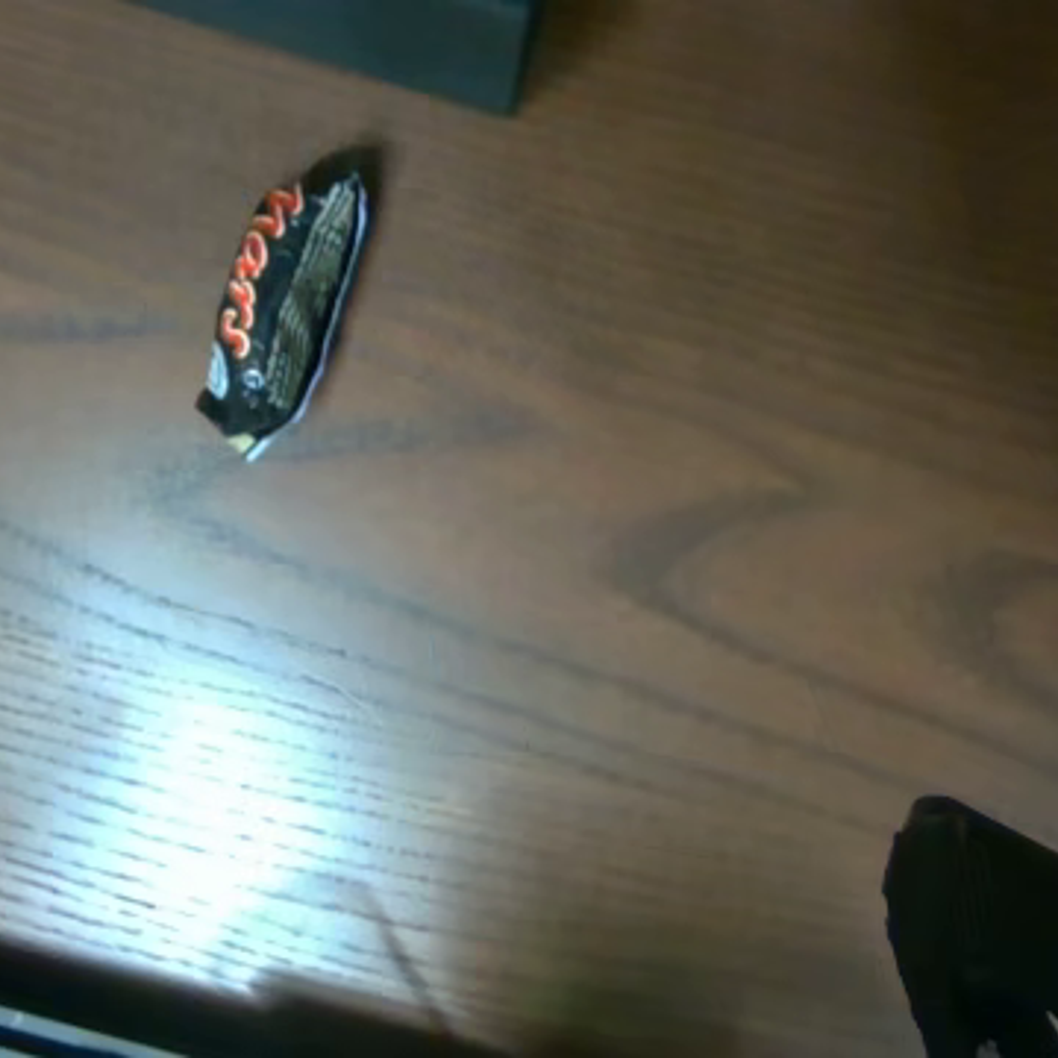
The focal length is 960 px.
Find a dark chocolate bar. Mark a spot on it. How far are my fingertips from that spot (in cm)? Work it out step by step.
Where the fingertips would meet: at (418, 875), depth: about 9.5 cm
Dark chocolate bar: at (301, 248), depth: about 24.6 cm
Forward = object depth - fingertip depth = 24.6 - 9.5 = 15.1 cm
Right of the fingertips: about -3.0 cm
Down from the fingertips: about -10.6 cm
Straight-line distance = sqrt(forward^2 + right^2 + down^2) = sqrt(15.1^2 + (-3.0)^2 + (-10.6)^2) = 18.7 cm
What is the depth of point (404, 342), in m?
0.273
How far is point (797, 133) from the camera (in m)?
0.262
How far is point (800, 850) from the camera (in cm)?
28.8
